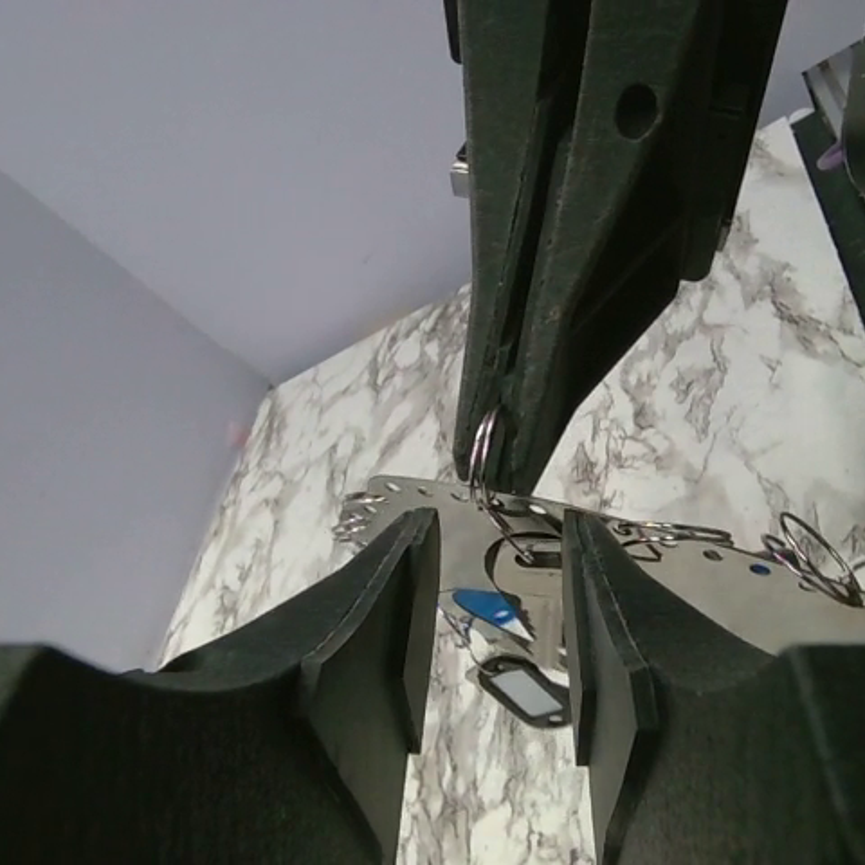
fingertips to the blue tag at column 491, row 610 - 0.033 metres
